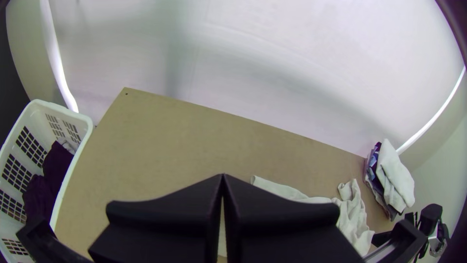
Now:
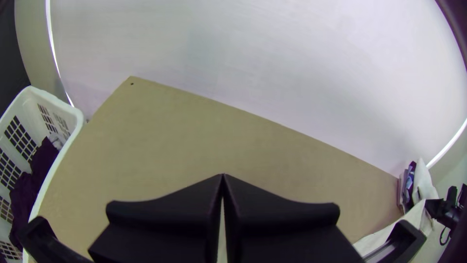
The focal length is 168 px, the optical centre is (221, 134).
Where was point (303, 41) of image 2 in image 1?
[252, 52]
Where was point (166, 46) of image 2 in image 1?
[151, 64]
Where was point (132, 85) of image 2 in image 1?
[127, 95]
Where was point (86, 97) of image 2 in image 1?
[85, 105]
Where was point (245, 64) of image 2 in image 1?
[210, 74]
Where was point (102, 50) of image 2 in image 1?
[100, 67]
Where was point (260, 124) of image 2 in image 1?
[223, 118]
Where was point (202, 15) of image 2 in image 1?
[175, 41]
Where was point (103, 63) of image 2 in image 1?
[101, 77]
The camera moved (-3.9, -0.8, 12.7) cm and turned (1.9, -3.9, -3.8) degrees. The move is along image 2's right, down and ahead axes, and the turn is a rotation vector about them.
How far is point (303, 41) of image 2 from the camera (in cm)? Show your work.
Match in image 1: (252, 52)
Lens distortion: too large to triangulate
Estimated depth ≈ 26.5 cm
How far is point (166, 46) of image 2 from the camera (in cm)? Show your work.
Match in image 1: (151, 64)
Lens distortion: too large to triangulate
Estimated depth ≈ 31.3 cm
